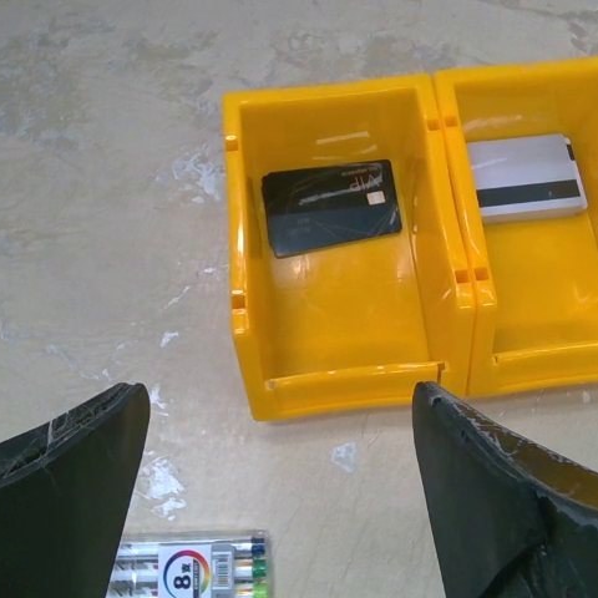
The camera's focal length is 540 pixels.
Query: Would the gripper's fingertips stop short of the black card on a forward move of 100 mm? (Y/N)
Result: Y.
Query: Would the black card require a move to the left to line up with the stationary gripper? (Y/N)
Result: Y.
